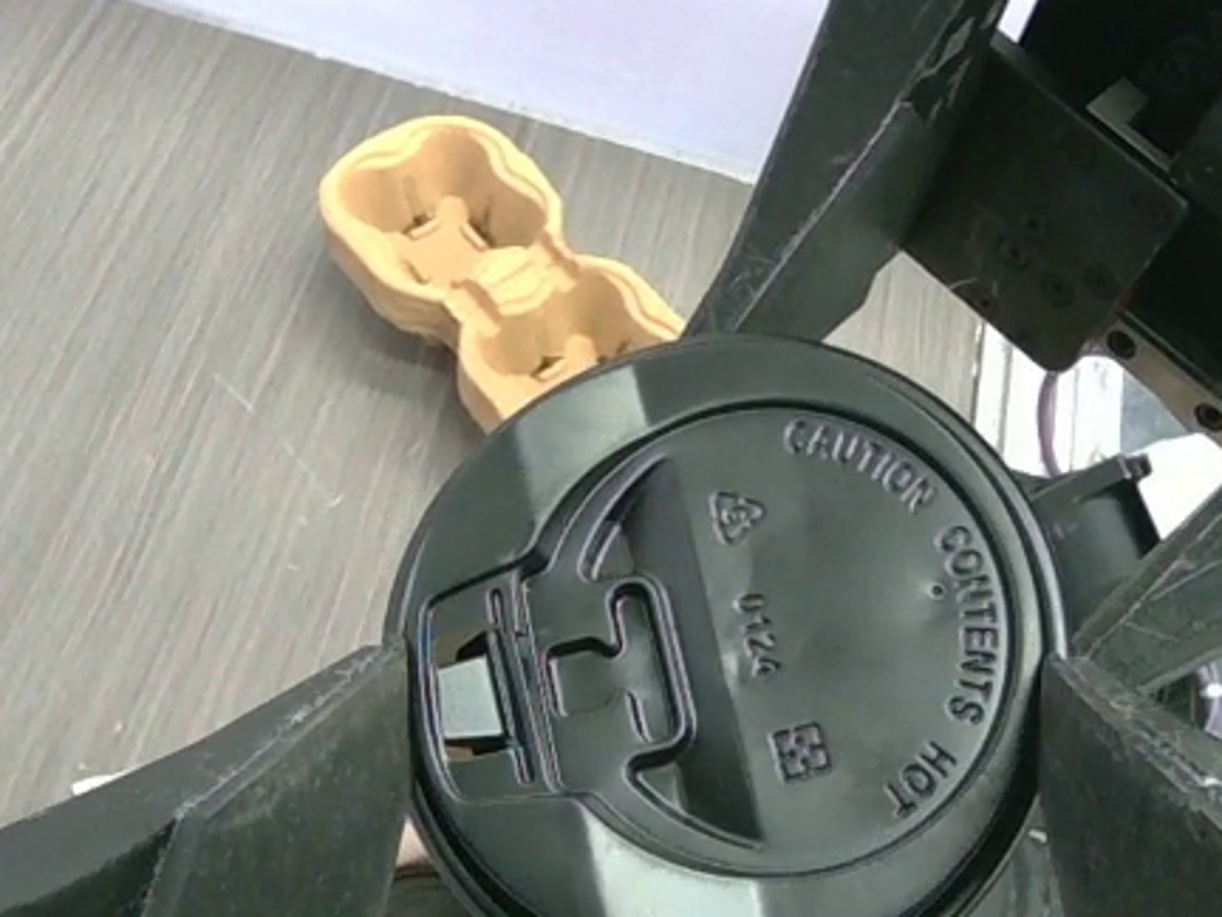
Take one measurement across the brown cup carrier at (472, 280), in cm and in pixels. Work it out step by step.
True size ~ 10.0 cm
Edges: (415, 333), (559, 201)
Size in the image = sqrt((559 - 415)**2 + (333 - 201)**2) = 195 px
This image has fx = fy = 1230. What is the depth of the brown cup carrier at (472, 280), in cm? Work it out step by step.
Distance = focal length * true size / size in the image = 1230 * 10.0 / 195 = 63.1 cm
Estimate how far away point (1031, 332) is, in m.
0.219
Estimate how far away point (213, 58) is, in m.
0.718
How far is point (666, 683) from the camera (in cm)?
14.7
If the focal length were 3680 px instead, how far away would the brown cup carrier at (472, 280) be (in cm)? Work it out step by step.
Distance = focal length * true size / size in the image = 3680 * 10.0 / 195 = 188.7 cm
